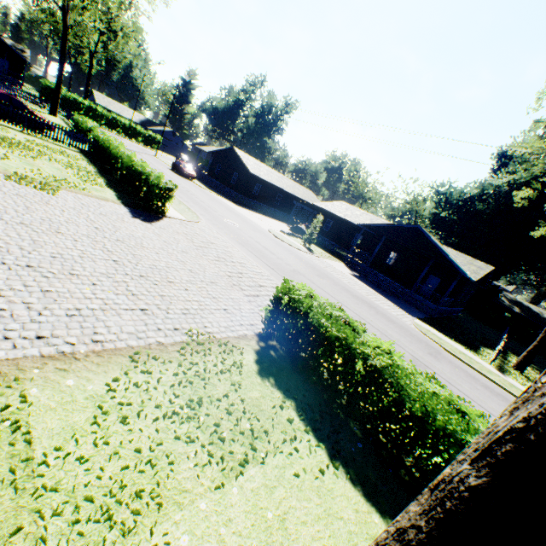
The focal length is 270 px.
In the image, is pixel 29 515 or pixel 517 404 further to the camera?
pixel 29 515

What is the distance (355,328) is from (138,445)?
524 cm

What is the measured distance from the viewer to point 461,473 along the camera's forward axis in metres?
2.05

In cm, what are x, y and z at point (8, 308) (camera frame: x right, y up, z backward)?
(-471, -63, -487)

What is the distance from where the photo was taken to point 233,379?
582cm

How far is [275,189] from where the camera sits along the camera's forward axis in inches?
1713

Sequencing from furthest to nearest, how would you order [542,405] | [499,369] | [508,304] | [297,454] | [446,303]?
[508,304] → [446,303] → [499,369] → [297,454] → [542,405]

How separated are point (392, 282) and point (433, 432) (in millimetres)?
23556

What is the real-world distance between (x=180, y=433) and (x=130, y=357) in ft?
5.77

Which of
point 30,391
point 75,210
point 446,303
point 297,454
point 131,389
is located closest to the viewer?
point 30,391

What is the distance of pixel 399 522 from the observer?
7.68 feet

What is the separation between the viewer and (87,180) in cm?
1438

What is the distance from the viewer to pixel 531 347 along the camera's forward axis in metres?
19.6

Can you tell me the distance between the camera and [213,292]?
9.19 meters

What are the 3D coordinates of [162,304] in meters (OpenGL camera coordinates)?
(-2.90, -0.82, -7.17)

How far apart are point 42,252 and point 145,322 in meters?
3.35

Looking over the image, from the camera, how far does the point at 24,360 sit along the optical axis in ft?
13.6

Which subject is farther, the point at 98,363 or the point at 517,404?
the point at 98,363

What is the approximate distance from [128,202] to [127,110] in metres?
70.6

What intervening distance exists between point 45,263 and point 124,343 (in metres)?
3.21

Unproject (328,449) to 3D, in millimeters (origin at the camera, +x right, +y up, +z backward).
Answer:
(1075, -3390, -5254)

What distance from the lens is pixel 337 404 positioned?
6.64 metres

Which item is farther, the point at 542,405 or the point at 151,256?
the point at 151,256
